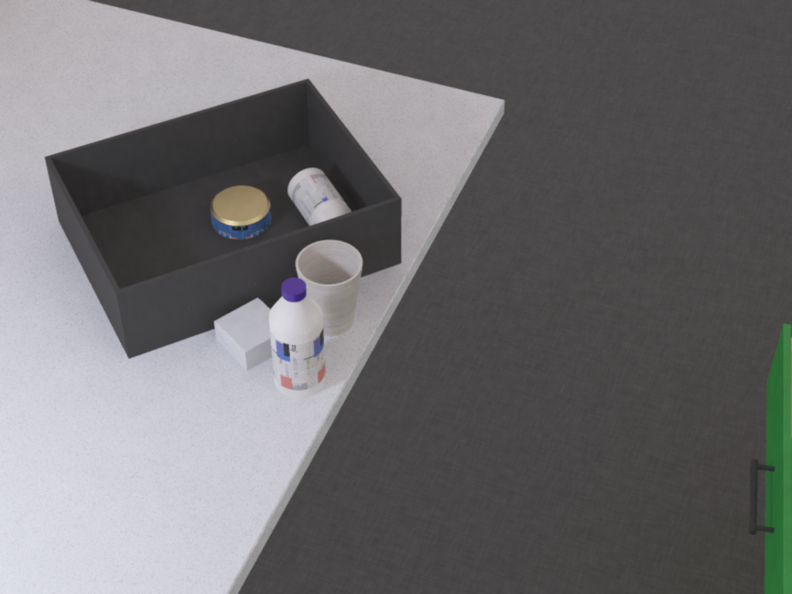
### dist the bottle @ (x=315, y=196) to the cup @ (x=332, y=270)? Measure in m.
~0.15 m.

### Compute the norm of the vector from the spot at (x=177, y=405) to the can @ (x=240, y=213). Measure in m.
~0.33 m.

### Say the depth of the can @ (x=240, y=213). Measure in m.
~2.02 m.

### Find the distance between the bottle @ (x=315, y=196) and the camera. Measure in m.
~2.01 m.

